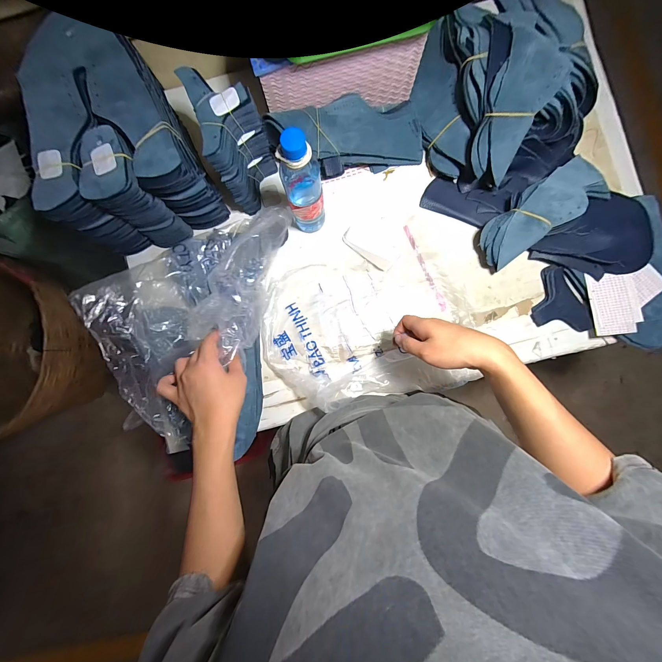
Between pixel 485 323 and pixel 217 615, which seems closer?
pixel 217 615

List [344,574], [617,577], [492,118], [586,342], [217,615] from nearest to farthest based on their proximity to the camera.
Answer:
[617,577] → [344,574] → [217,615] → [492,118] → [586,342]

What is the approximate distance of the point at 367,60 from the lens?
448 mm

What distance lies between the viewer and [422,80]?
53.9 cm

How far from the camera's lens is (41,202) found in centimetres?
41.4

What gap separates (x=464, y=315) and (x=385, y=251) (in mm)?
192

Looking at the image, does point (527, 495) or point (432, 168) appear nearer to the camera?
point (527, 495)

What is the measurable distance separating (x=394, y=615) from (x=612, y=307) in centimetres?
61.9

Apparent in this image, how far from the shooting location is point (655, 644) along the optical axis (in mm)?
140

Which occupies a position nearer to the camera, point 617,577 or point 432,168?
point 617,577

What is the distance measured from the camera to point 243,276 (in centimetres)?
46.0

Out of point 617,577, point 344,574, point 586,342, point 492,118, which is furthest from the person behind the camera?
point 586,342

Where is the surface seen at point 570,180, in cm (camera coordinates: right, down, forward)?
(40.8, -25.7, 49.0)

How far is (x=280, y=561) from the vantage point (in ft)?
0.792

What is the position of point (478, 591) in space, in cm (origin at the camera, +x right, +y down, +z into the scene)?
(8.8, 15.5, 17.1)

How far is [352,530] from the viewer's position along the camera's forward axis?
245 mm

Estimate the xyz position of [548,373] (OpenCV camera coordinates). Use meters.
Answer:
(1.035, 0.204, 1.366)

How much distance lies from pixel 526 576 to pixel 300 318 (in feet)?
1.474

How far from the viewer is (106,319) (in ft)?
1.214

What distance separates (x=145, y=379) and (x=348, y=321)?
0.338 metres

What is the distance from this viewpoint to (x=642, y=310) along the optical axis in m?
0.518

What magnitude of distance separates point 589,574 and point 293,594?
7.68 inches

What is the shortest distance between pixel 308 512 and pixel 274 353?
31.0 cm
